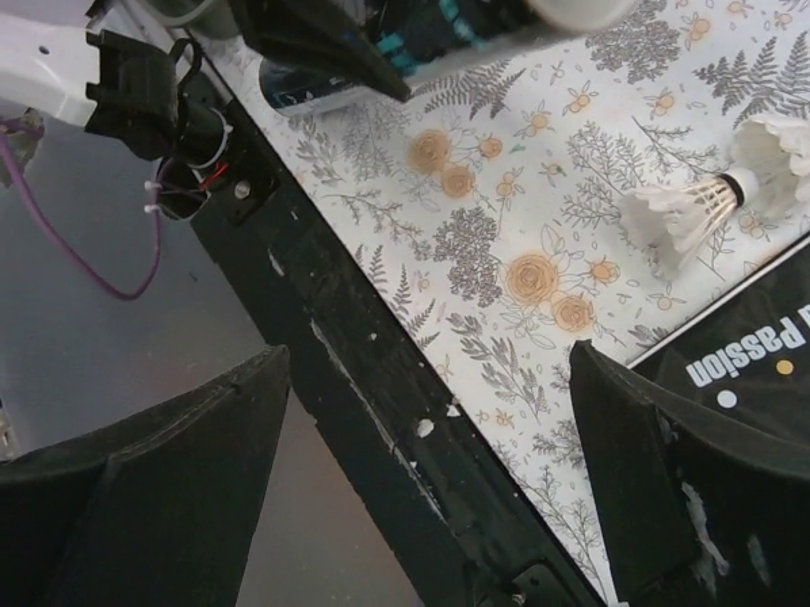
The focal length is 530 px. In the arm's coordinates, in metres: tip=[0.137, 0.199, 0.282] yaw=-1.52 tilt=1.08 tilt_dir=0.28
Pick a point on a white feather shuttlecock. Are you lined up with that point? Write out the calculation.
White feather shuttlecock: at (795, 156)
Where the gripper would land, going straight down: (580, 368)
Offset right in the picture ≈ 0.136 m
Offset up in the picture ≈ 0.118 m
Picture right, in the arm's axes = (cos(yaw), sin(yaw)) = (cos(-1.52), sin(-1.52)) = (0.051, -0.999)
Picture up, in the arm's axes = (-sin(yaw), cos(yaw)) = (0.999, 0.051)
Move = offset right × picture right + offset up × picture up = 0.136 × (0.051, -0.999) + 0.118 × (0.999, 0.051) = (0.125, -0.130) m
Target = tip + move = (0.137, 0.199) + (0.125, -0.130) = (0.262, 0.069) m
Length of the move = √(0.125² + (-0.130)²) = 0.180 m
Lined up (within 0.02 m)? 0.180 ≥ 0.02, so no
